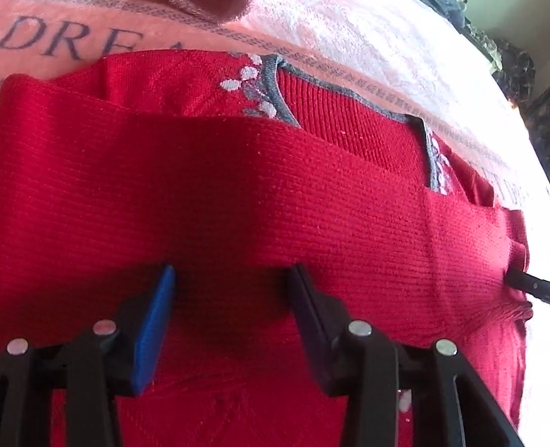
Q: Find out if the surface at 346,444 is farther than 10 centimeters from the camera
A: no
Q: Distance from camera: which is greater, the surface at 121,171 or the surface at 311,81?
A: surface at 311,81
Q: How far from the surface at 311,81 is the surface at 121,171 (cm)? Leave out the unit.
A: 15.4
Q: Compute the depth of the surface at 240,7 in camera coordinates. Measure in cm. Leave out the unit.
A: 18.4
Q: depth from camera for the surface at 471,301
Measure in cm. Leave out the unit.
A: 17.6
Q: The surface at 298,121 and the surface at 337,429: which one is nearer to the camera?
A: surface at 337,429
